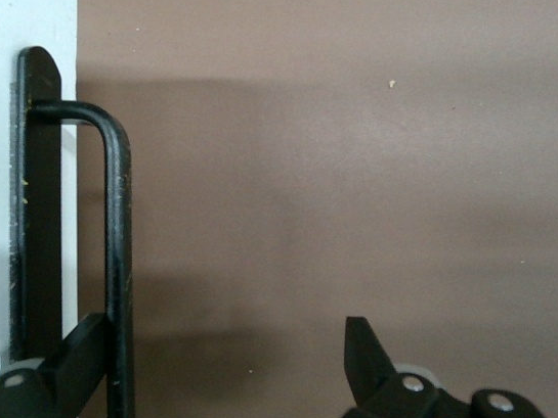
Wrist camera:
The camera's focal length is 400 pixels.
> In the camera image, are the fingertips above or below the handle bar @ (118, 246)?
Below.
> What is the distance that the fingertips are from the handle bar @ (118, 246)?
6.0cm.
